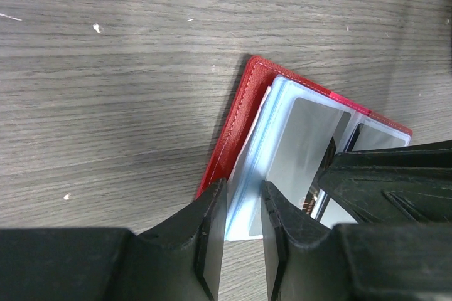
<question>Would a 15mm forward shift leave the gripper's fingertips short of the red card holder at pixel (261, 71)? (Y/N)</question>
<answer>Y.</answer>
<question>Relative to the gripper, is the red card holder at pixel (261, 71) positioned on the left or the right in this image?</question>
<answer>Right.</answer>
